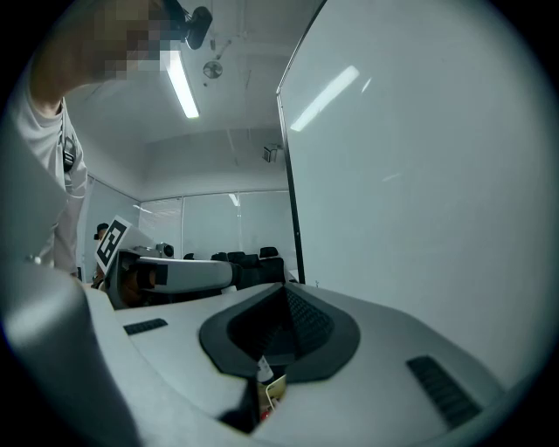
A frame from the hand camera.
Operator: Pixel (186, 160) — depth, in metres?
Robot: 2.289 m
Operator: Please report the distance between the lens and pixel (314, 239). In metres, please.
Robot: 0.194 m
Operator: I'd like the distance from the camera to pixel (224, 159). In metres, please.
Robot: 2.432 m
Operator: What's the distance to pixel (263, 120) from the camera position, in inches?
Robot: 84.9 in
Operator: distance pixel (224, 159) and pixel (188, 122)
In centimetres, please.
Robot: 102.8 cm
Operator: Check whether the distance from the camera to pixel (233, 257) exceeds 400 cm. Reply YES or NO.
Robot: NO
